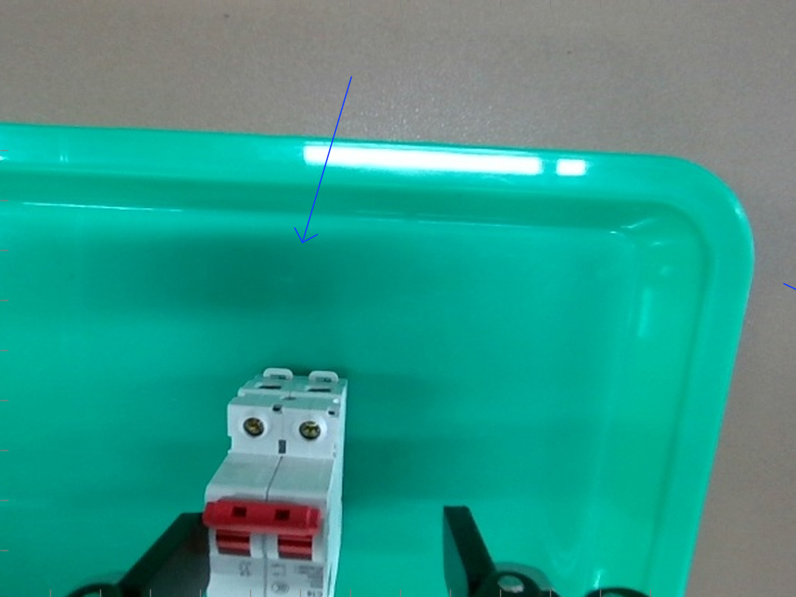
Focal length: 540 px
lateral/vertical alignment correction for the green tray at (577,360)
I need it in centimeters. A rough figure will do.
10 to the right and 4 up
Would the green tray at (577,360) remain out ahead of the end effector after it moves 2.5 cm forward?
Yes
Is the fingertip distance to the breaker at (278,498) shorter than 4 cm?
Yes
